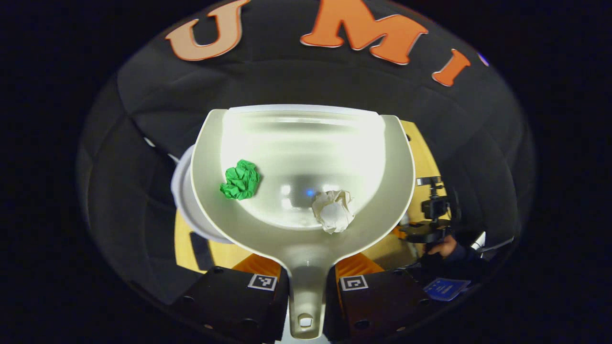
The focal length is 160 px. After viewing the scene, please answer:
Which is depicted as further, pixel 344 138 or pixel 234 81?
pixel 234 81

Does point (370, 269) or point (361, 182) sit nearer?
point (370, 269)

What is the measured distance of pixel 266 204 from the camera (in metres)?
0.144

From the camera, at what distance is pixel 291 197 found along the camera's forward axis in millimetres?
148

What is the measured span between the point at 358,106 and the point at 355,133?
1.417 feet

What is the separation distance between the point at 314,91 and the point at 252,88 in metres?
0.198

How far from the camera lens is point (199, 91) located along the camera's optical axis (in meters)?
0.338

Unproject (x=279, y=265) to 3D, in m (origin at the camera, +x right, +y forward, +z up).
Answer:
(-0.018, 0.090, -0.073)

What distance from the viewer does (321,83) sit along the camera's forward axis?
0.387 metres

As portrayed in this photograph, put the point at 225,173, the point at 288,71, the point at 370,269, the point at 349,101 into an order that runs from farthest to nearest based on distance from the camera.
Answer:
the point at 349,101, the point at 288,71, the point at 225,173, the point at 370,269

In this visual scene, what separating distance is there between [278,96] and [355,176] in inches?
16.98

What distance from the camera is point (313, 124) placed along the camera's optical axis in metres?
0.150

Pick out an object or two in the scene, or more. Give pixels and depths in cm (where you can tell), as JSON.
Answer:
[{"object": "pale grey dustpan", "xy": [306, 138], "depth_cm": 15.4}, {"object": "green paper wad", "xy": [240, 179]}, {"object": "white garbage bin", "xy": [183, 202]}, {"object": "white paper wad", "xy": [333, 210]}]

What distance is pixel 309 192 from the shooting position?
14.9cm

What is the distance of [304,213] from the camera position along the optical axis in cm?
14.3

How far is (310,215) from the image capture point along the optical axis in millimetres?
143

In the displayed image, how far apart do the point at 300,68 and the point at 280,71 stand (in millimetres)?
55

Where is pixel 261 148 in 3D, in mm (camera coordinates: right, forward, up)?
(-46, 154, 32)
